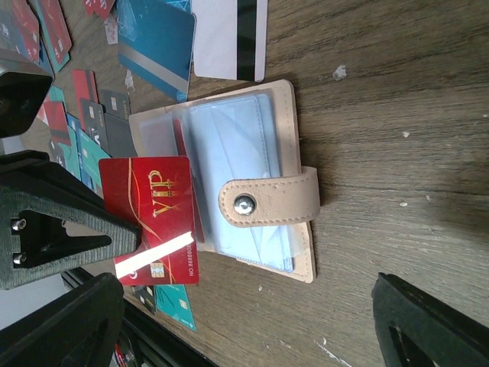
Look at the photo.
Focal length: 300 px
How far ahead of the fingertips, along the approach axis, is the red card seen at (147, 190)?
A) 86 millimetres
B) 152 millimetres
A)

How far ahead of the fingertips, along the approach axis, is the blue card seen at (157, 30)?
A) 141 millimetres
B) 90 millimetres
A)

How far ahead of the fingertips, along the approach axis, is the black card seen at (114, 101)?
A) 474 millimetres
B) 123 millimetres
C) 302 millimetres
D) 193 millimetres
D)

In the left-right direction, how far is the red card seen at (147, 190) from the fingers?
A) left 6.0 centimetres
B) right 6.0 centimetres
A)

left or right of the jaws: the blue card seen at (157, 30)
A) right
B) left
B)

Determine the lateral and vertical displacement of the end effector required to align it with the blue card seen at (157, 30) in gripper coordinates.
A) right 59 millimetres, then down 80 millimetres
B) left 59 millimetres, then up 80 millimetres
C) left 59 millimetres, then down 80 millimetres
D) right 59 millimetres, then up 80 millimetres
B)

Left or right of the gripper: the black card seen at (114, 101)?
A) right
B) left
B)

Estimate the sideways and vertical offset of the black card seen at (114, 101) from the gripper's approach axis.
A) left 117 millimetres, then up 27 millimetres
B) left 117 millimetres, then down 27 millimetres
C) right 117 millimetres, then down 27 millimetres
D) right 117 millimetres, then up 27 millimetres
A)

